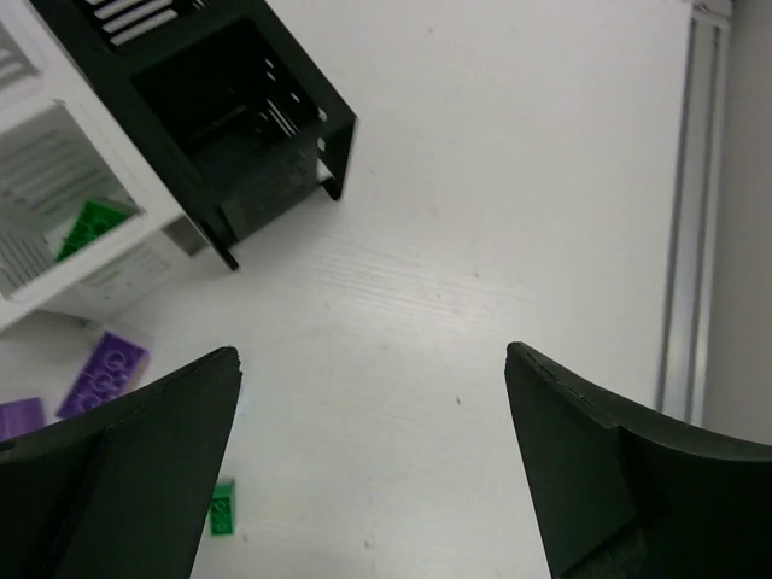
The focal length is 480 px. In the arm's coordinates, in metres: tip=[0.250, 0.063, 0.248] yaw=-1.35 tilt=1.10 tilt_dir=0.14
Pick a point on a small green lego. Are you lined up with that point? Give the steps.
Small green lego: pixel (223, 497)
Going straight down, the gripper lands at: (335, 382)
Error right in the image ≈ -0.077 m
Error up in the image ≈ -0.080 m
Image right, in the arm's axes = (cos(yaw), sin(yaw)) = (cos(-1.35), sin(-1.35)) = (0.219, -0.976)
Image up, in the arm's axes = (-sin(yaw), cos(yaw)) = (0.976, 0.219)
Move = error right * image right + error up * image up = -0.077 * (0.219, -0.976) + (-0.080) * (0.976, 0.219) = (-0.095, 0.058) m
Goal = tip + move = (0.250, 0.063) + (-0.095, 0.058) = (0.155, 0.121) m
Distance to move = sqrt((-0.095)^2 + 0.058^2) = 0.111 m
Lined up (within 0.02 m)? 0.111 >= 0.02, so no
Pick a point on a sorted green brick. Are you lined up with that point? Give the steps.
Sorted green brick: pixel (98, 217)
Going straight down, the gripper lands at: (335, 382)
Error right in the image ≈ -0.164 m
Error up in the image ≈ 0.106 m
Image right, in the arm's axes = (cos(yaw), sin(yaw)) = (cos(-1.35), sin(-1.35)) = (0.219, -0.976)
Image up, in the arm's axes = (-sin(yaw), cos(yaw)) = (0.976, 0.219)
Move = error right * image right + error up * image up = -0.164 * (0.219, -0.976) + 0.106 * (0.976, 0.219) = (0.068, 0.183) m
Goal = tip + move = (0.250, 0.063) + (0.068, 0.183) = (0.318, 0.246) m
Distance to move = sqrt(0.068^2 + 0.183^2) = 0.195 m
Lined up (within 0.02 m)? 0.195 >= 0.02, so no
